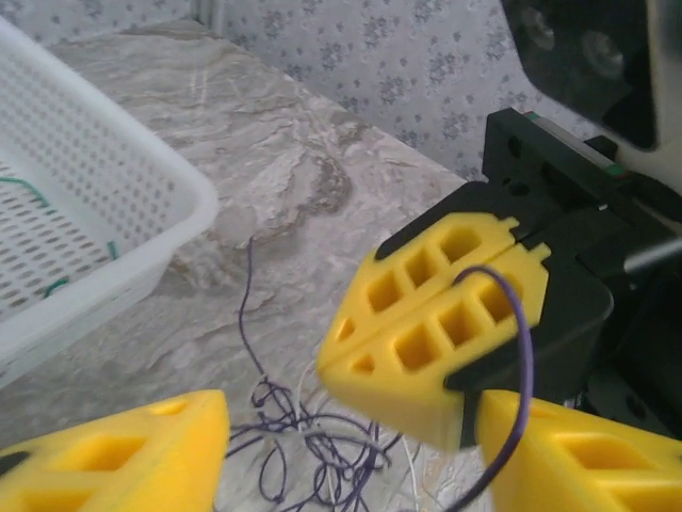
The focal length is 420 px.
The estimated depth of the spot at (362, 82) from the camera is 67.6 centimeters.
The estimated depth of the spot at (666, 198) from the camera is 10.0 centimeters.
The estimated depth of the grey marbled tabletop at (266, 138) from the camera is 52.4 centimeters.
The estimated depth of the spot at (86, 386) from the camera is 27.8 centimeters.
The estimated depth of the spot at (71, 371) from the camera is 28.1 centimeters.
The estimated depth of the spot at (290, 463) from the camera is 28.6 centimeters.
